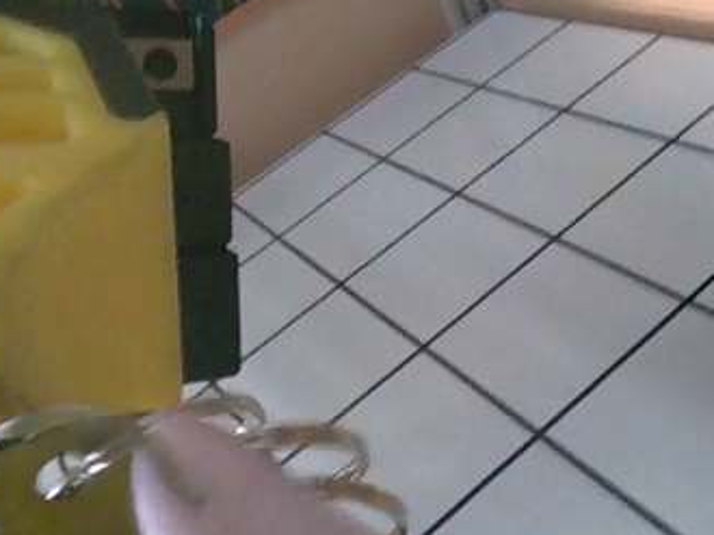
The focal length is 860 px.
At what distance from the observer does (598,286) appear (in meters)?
0.44

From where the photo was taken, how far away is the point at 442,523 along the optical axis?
1.224 feet

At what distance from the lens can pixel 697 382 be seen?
367 mm

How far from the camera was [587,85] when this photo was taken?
0.60 metres

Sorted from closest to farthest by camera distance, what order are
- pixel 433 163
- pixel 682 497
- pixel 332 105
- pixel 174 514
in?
pixel 174 514 < pixel 682 497 < pixel 433 163 < pixel 332 105

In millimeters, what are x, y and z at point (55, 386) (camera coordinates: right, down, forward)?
(-26, 10, 74)

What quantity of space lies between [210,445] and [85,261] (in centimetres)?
2.1

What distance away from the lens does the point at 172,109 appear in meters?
0.16

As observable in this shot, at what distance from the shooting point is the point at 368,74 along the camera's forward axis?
2.628ft

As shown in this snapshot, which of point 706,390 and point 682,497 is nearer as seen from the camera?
point 682,497

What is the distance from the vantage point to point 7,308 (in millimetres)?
69

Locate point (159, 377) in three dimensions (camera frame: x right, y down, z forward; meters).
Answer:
(-0.020, 0.011, 0.090)

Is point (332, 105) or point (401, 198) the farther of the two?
point (332, 105)

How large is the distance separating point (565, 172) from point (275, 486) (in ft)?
1.60

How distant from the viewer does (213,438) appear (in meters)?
0.07

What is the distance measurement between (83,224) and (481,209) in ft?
1.57

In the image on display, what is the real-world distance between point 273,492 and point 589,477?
31.2cm

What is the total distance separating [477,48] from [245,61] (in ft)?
0.65

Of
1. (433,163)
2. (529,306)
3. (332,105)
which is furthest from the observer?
(332,105)

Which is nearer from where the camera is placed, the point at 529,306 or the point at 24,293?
the point at 24,293

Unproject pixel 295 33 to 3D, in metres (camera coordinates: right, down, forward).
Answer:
(-0.053, -0.204, 0.757)

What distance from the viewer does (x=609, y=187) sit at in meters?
0.50

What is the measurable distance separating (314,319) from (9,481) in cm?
46.2
